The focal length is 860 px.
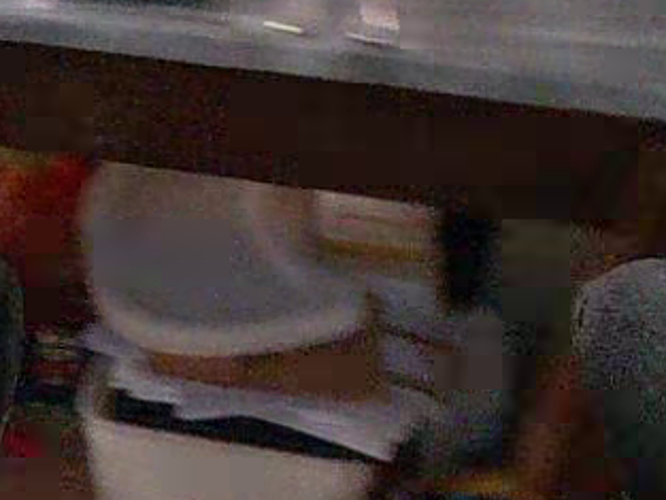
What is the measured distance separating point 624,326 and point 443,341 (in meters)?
0.89

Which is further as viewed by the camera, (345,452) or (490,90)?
(345,452)

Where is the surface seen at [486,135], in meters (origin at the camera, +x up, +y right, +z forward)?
(0.056, 0.073, 0.428)

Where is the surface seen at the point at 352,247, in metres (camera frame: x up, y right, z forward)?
(0.003, 0.019, 1.029)

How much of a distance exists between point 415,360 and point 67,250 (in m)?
0.44

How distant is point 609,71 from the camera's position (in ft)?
1.42

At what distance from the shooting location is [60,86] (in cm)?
43.3

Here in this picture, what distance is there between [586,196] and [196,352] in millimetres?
516

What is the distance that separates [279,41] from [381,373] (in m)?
0.55

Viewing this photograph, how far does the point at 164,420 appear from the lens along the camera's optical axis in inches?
34.31

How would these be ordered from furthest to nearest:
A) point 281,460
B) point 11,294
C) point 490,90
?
point 281,460
point 490,90
point 11,294

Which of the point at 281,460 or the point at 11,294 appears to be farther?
the point at 281,460

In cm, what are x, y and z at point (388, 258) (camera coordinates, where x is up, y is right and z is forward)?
(-0.9, 6.2, 102.9)

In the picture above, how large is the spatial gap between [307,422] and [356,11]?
49.4 centimetres

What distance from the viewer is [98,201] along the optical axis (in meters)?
1.02

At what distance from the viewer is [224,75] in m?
0.42

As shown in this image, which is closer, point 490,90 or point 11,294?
point 11,294

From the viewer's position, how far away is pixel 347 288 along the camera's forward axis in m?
0.97

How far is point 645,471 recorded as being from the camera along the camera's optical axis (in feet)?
0.29

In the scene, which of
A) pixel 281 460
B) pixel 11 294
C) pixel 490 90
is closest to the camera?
pixel 11 294

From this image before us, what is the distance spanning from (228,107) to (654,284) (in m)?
0.36

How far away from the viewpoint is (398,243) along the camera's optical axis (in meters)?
1.02

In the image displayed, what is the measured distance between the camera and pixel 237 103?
1.406 ft
